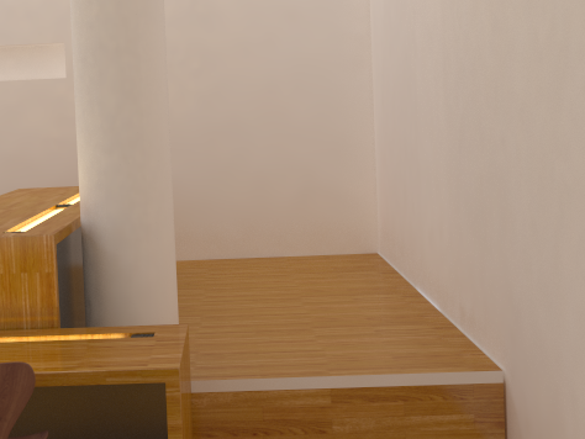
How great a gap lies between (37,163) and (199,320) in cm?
277

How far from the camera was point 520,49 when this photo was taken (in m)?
3.99

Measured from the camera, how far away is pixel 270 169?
26.3 ft

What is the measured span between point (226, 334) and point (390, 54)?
2572 millimetres

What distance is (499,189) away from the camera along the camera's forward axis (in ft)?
14.5

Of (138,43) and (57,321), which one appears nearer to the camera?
(57,321)

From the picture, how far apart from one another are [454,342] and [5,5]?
4.48 m

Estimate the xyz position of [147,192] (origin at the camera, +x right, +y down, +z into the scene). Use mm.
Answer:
(-639, -116, 4796)

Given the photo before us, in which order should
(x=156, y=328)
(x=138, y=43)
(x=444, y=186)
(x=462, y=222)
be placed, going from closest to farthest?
(x=156, y=328) < (x=138, y=43) < (x=462, y=222) < (x=444, y=186)

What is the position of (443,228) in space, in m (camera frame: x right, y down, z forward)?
(0.75, 0.04, 5.60)

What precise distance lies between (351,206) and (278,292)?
1750mm

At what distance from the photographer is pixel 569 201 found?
3.52m

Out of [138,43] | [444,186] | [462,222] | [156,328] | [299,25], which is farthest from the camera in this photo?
[299,25]

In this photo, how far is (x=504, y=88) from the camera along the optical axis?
13.9 feet

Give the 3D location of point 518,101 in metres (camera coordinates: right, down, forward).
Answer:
(0.81, -0.43, 4.05)

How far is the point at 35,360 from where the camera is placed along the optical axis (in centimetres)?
378

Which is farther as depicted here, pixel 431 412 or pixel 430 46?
pixel 430 46

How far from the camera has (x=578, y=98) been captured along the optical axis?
3377mm

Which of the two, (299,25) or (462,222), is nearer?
(462,222)

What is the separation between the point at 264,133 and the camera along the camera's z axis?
7.99 metres

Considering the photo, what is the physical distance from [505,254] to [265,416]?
114 cm

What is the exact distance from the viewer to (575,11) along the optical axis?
335 centimetres

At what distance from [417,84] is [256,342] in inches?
73.6
